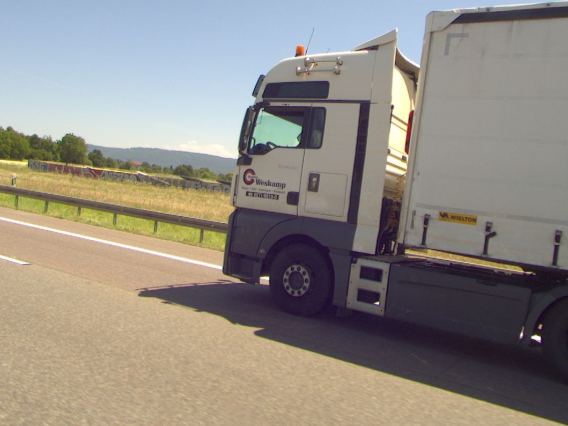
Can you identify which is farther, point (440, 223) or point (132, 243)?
point (132, 243)

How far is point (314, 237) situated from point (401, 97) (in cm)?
214

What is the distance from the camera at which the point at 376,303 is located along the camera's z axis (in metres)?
6.87

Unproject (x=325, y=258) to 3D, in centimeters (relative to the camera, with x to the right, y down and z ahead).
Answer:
(62, 64, 779)

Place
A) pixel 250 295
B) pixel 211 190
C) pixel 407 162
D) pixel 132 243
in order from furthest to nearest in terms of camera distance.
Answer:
pixel 211 190
pixel 132 243
pixel 250 295
pixel 407 162

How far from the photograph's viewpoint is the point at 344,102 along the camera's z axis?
7.26m

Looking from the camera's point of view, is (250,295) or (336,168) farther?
(250,295)

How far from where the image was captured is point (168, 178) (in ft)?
261

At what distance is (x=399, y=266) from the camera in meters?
6.68

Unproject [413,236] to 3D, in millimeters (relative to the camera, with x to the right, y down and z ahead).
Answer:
(1615, 282, 6605)

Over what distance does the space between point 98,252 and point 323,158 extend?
20.4 ft

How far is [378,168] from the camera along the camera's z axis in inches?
273

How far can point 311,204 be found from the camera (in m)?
7.37

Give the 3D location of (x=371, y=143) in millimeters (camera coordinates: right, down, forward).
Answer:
(1164, -887, 7003)

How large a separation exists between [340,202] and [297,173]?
0.79 metres

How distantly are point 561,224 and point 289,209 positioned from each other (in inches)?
137

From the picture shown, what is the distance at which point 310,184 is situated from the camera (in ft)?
24.3

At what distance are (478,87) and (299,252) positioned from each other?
3.10m

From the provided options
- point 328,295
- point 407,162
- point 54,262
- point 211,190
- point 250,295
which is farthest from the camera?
point 211,190

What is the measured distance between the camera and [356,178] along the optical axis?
7086 millimetres

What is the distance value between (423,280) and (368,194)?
127 cm

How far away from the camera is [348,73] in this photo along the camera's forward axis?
23.4ft

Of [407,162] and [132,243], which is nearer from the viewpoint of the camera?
[407,162]
